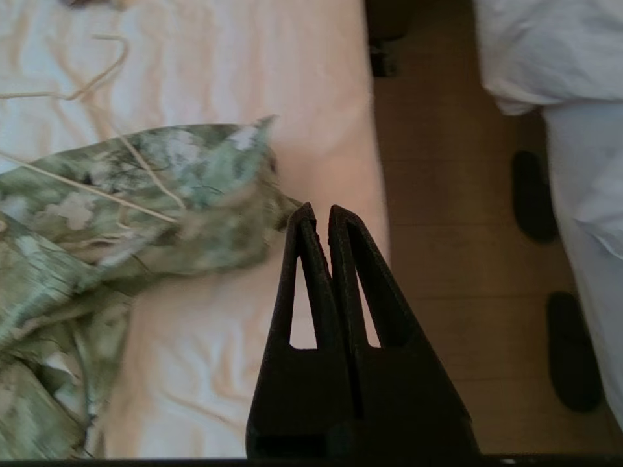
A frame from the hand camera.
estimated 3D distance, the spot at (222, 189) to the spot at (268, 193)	5.1 centimetres
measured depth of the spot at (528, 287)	105.9 centimetres
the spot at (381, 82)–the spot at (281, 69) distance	80.3 centimetres
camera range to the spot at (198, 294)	41.8 centimetres
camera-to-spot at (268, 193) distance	39.3 centimetres
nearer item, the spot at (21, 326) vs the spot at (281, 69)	the spot at (21, 326)
